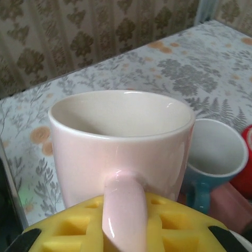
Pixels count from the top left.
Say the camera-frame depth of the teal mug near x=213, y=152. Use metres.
0.276

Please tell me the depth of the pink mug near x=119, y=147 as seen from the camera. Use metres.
0.080

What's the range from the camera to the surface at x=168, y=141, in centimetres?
8.5

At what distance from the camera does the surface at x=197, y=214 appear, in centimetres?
7.1

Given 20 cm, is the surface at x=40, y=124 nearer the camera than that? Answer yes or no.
No

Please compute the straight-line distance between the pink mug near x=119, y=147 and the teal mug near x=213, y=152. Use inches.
9.1

